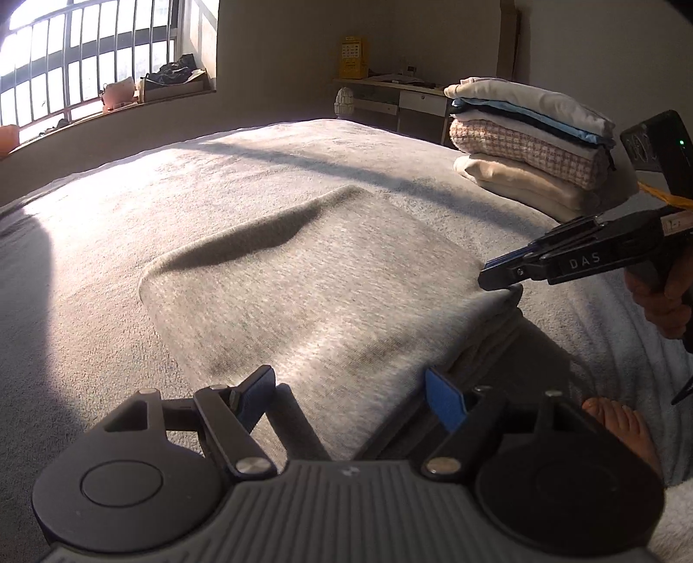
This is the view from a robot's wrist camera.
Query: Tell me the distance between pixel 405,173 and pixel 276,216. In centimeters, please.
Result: 38.3 centimeters
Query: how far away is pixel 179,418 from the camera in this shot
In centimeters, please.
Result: 8.6 centimeters
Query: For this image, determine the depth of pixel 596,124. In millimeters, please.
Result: 317 millimeters
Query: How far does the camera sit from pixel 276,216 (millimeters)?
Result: 272 millimeters
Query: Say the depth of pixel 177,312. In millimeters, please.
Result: 195 millimeters
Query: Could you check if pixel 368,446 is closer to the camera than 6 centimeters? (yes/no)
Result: no
